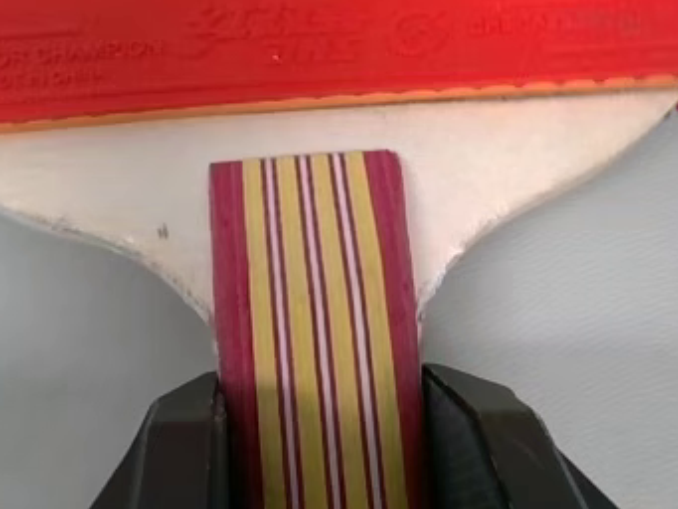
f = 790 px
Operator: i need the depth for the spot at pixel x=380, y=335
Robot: 3.5 inches.
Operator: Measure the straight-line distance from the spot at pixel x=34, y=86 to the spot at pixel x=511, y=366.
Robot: 3.1 inches.
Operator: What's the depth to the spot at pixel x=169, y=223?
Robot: 3.9 inches.
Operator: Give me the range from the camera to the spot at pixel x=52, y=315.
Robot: 4.4 inches.
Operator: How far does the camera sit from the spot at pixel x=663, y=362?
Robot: 4.7 inches.
